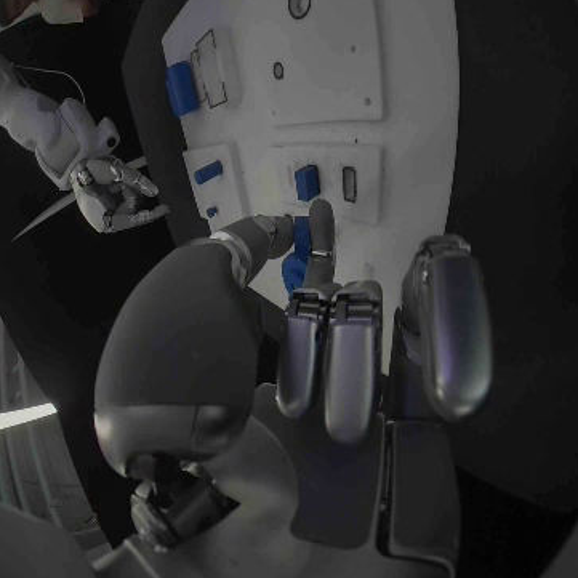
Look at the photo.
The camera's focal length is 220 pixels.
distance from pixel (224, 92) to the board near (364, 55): 5.8 inches
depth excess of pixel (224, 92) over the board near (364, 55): 3.0 inches
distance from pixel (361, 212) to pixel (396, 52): 4.0 inches
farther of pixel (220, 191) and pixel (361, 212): Pixel (220, 191)
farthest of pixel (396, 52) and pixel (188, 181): Pixel (188, 181)
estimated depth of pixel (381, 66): 4.2 inches
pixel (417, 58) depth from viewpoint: 3.6 inches
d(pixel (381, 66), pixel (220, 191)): 9.7 inches
